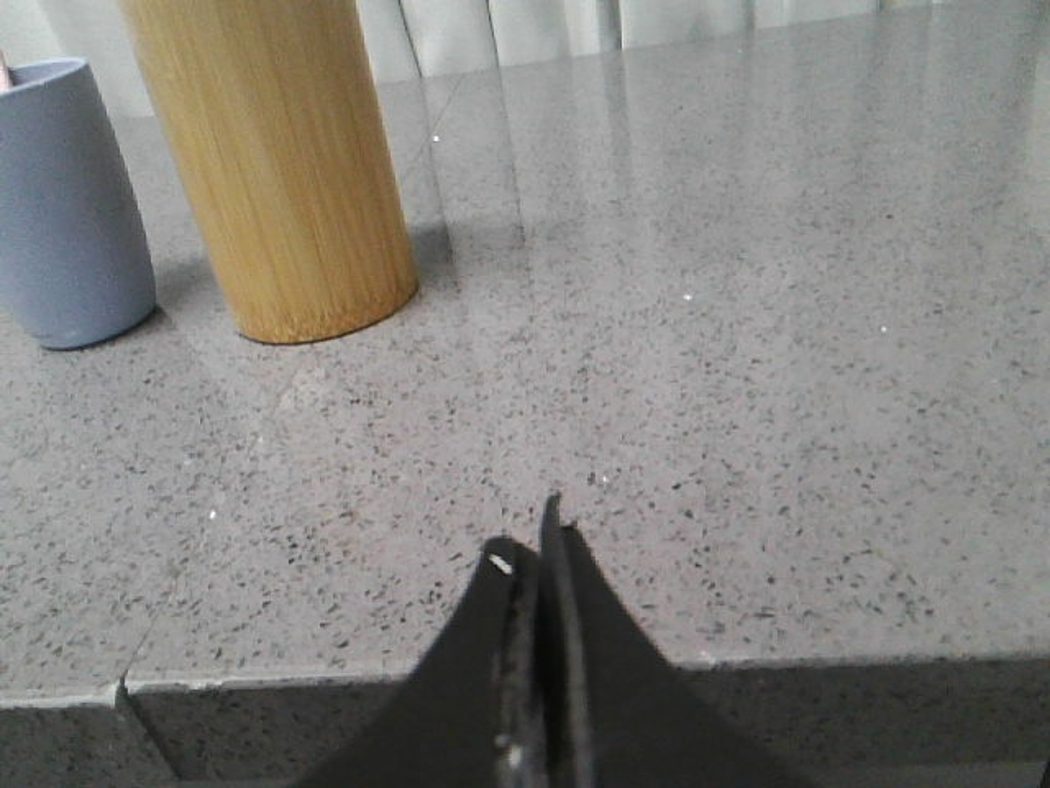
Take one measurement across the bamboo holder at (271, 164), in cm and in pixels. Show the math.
Real span ≈ 7.7 cm
Edges: (181, 180), (384, 132)
Span in pixels = sqrt((384 - 181)^2 + (180 - 132)^2) = 209 px
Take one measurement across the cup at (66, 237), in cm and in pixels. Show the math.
Real span ≈ 12.2 cm
Edges: (32, 64), (88, 344)
Span in pixels = sqrt((88 - 32)^2 + (344 - 64)^2) = 286 px
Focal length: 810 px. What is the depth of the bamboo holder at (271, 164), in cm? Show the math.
Distance = focal length * real span / span in pixels = 810 * 7.7 / 209 = 29.8 cm
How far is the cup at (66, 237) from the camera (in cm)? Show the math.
Distance = focal length * real span / span in pixels = 810 * 12.2 / 286 = 34.6 cm
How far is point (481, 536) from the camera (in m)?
0.215
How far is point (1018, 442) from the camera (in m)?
0.215
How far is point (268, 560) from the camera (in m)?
0.219
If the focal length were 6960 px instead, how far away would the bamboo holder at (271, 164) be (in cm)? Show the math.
Distance = focal length * real span / span in pixels = 6960 * 7.7 / 209 = 256.4 cm
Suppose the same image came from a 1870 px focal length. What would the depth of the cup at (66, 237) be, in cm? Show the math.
Distance = focal length * real span / span in pixels = 1870 * 12.2 / 286 = 79.8 cm
